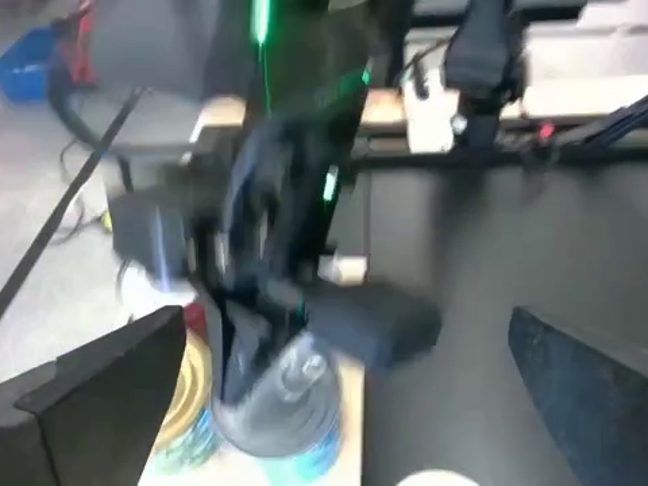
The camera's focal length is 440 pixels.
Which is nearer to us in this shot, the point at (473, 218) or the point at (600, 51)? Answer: point at (473, 218)
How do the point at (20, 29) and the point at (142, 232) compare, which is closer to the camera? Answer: point at (142, 232)
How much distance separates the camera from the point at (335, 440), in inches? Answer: 11.5
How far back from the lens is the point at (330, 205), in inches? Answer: 8.9
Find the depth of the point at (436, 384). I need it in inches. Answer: 14.8
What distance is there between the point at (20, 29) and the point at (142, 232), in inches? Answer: 159.5
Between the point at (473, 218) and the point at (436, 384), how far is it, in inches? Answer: 8.1
